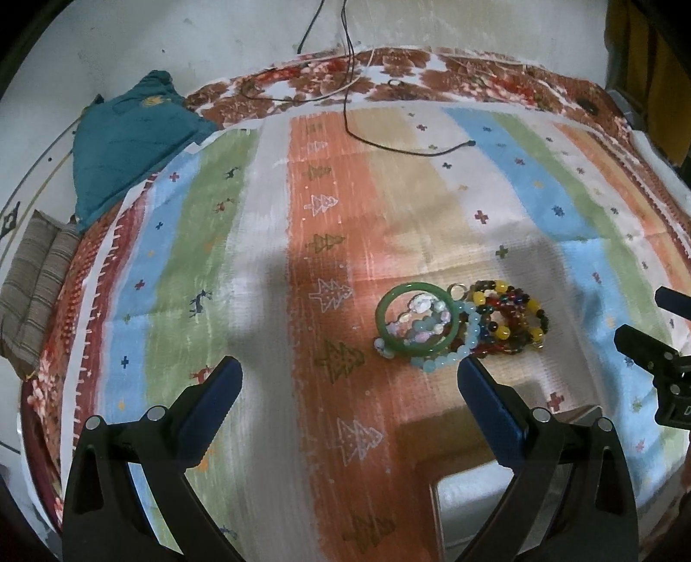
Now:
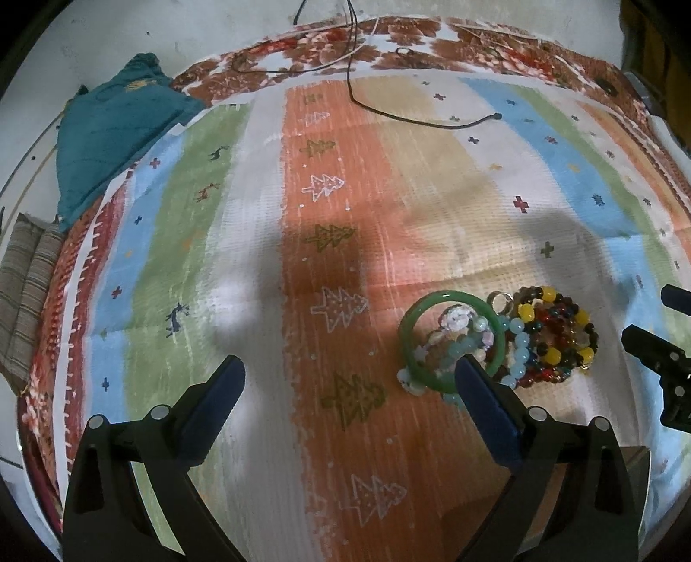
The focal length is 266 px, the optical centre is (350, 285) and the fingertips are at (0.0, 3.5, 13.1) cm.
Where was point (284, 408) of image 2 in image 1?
[287, 365]
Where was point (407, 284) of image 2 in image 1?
[383, 278]
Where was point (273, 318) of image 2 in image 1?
[280, 301]
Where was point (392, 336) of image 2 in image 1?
[370, 316]
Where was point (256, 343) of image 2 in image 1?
[267, 319]
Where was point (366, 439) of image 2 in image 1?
[349, 390]
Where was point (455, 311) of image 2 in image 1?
[420, 297]
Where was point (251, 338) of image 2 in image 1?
[262, 316]
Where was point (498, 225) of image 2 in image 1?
[459, 233]
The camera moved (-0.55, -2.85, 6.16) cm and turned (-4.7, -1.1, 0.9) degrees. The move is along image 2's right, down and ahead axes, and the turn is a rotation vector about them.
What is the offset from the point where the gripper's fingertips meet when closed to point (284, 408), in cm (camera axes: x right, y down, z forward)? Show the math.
In image 1: (287, 365)
Lens distortion: too large to triangulate
Estimated depth: about 16.0 cm
Right of the camera: about -4.4 cm
Down from the camera: about 8.2 cm
Offset = (right, down, depth) - fingertips = (-4.4, 8.2, 16.0) - (0.0, 3.5, 13.1) = (-4.4, 4.7, 2.9) cm
Between the fingers? no
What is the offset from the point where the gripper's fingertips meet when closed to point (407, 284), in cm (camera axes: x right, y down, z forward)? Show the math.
In image 1: (383, 278)
Lens distortion: small
Without the rotation = (383, 278) rotated by (4.7, 1.1, -0.9) degrees = (388, 255)
Disparity in y = 255 - 284 = -29 px
Pixels from centre = 255 - 285 = -30 px
Depth = (focal length * move down - pixels from centre * move ahead) / disparity = (266 * (-2.85) - (-30) * 6.16) / (-29) = (-758.1 - (-184.8)) / (-29) = -573.3 / (-29) = 19.8 cm
Right of the camera = (x - centre x) * depth / focal length = (407 - 350) * 19.8 / 266 = 4.2 cm
Down from the camera = (y - centre y) * depth / focal length = (284 - 285) * 19.8 / 266 = -0.1 cm
Offset = (right, down, depth) - fingertips = (4.2, -0.1, 19.8) - (0.0, 3.5, 13.1) = (4.2, -3.6, 6.7) cm
Between the fingers? no
